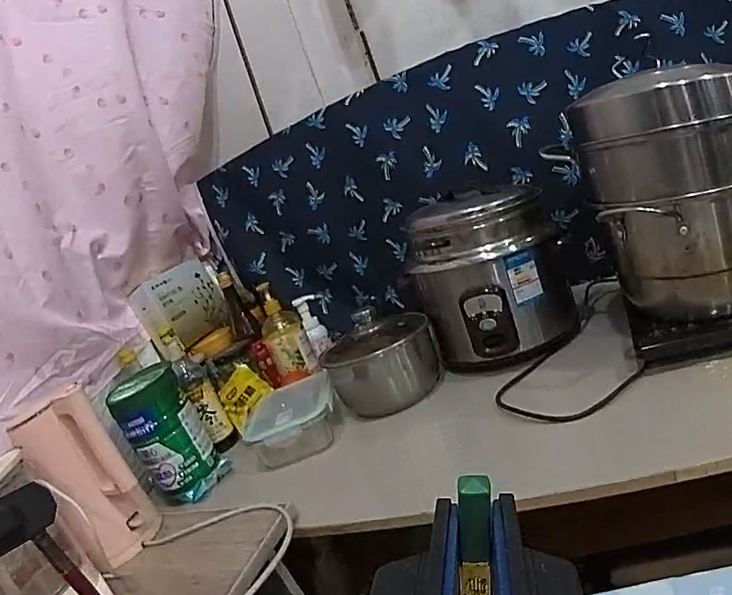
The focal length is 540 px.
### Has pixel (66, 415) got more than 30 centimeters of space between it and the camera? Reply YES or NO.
YES

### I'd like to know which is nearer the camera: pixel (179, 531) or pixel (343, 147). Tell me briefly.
Pixel (179, 531) is nearer the lens.

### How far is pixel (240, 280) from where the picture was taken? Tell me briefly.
Somewhere near 120.6 centimeters.

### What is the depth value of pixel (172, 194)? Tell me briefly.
The camera is 112.3 centimeters from pixel (172, 194).

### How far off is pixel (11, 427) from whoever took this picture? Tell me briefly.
61.0 centimeters from the camera.

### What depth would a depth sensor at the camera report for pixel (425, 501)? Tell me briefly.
I'd say 57.2 centimeters.

